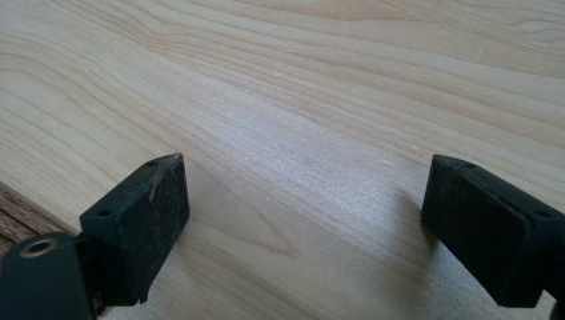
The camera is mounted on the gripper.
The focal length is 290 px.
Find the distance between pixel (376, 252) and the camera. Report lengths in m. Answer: 0.096 m from the camera.
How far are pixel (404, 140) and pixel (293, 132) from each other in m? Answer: approx 0.044 m
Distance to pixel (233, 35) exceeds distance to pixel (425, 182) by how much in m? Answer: Approximately 0.033 m.
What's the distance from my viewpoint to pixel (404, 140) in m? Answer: I'd say 0.115 m.
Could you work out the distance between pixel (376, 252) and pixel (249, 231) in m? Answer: 0.043 m
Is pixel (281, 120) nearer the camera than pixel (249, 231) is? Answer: No
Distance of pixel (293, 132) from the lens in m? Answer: About 0.116 m from the camera.
